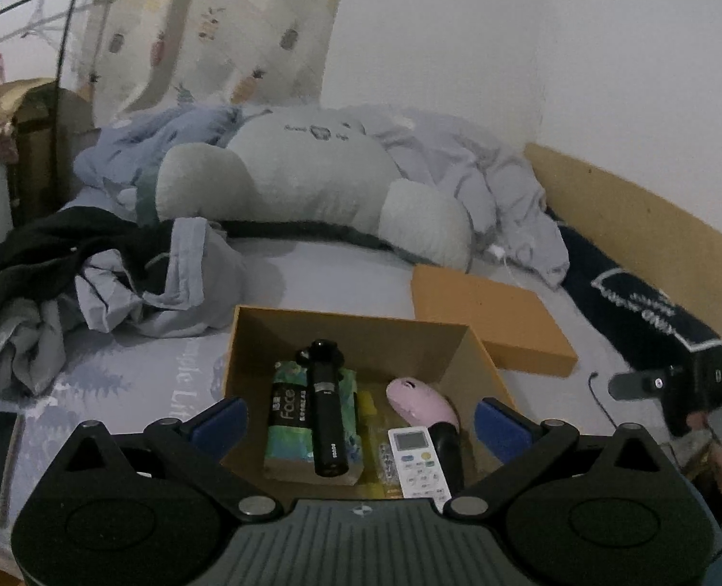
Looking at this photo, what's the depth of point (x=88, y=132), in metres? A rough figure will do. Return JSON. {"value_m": 1.09}
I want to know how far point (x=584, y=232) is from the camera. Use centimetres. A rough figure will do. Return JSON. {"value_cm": 122}
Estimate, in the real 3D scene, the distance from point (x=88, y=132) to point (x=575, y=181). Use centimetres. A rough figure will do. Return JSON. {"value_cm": 209}
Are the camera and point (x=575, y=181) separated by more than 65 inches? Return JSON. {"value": false}
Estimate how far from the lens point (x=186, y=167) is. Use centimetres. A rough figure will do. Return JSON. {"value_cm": 56}
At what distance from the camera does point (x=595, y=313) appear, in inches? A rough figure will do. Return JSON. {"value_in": 33}
